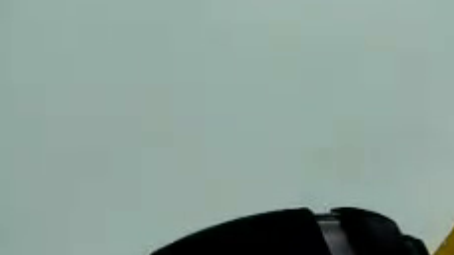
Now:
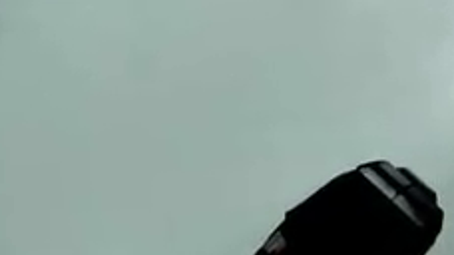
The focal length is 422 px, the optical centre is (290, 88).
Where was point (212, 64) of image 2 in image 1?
[280, 53]
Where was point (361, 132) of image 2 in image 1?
[428, 177]
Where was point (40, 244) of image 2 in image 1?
[0, 176]
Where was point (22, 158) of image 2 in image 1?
[32, 90]
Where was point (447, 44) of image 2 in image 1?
out of view
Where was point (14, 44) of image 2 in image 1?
out of view
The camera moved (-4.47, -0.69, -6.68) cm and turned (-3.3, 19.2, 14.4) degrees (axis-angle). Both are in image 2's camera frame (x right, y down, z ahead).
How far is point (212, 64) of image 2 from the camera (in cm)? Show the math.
Same point in image 1: (280, 53)
Lens distortion: small
Corrected for the turn = (280, 53) rotated by (3.3, -19.2, -14.4) degrees = (120, 48)
Disparity in x = 120 − 212 = -92 px
Pixels from centre = 120 − 290 = -170 px
Depth = (focal length × move right − pixels from centre × move ahead) ÷ disparity = (422 × (-4.47) − (-170) × (-6.68)) ÷ (-92) = (-1886.34 − 1135.6) ÷ (-92) = -3021.94 ÷ (-92) = 32.8 cm
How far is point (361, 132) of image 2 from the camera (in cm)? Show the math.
Same point in image 1: (428, 177)
Lens distortion: too large to triangulate
Depth by eye ≈ 30.8 cm
